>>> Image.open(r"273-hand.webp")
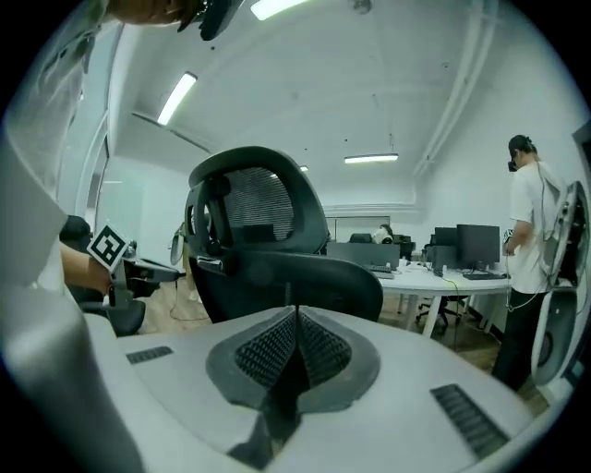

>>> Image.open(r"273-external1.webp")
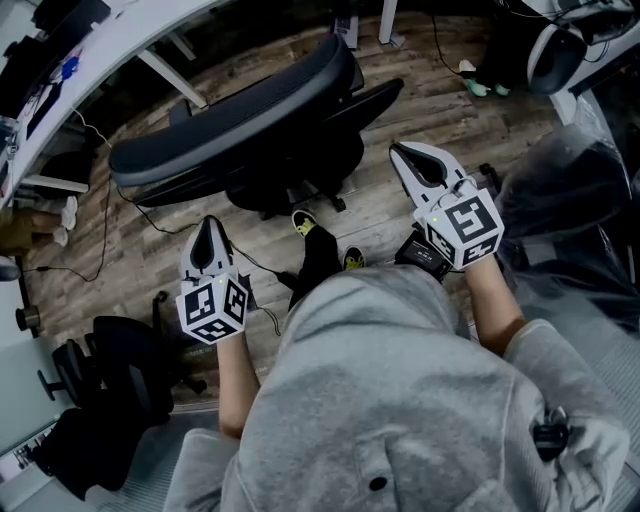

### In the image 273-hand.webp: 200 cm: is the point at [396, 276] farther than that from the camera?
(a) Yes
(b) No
(b)

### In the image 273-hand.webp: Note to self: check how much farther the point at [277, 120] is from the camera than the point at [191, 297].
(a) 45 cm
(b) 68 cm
(b)

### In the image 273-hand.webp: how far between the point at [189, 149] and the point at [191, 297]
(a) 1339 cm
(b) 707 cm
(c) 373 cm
(c)

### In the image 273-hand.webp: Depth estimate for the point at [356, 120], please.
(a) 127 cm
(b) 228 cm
(b)

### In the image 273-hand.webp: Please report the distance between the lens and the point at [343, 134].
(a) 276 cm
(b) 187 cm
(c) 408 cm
(a)

